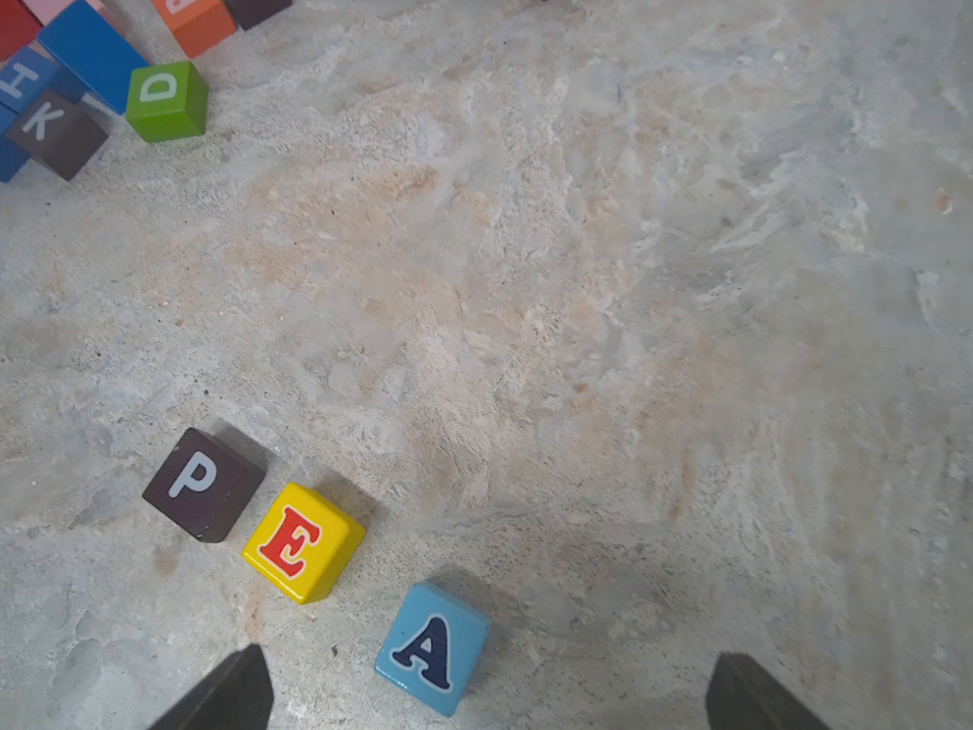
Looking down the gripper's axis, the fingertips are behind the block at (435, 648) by 0.05 m.
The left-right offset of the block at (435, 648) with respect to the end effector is 0.02 m left.
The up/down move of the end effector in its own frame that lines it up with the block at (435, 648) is 0.05 m down.
